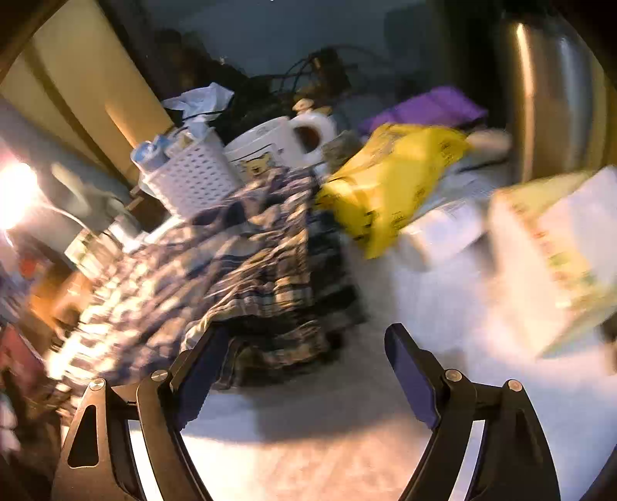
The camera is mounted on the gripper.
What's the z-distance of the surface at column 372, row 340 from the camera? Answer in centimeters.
12.7 cm
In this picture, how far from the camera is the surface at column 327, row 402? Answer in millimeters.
112 mm
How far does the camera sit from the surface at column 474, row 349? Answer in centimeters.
9.6 cm
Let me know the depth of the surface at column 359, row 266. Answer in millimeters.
164 mm
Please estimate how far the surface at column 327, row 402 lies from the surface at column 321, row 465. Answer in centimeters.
3.7 cm
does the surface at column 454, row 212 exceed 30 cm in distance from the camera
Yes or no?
No
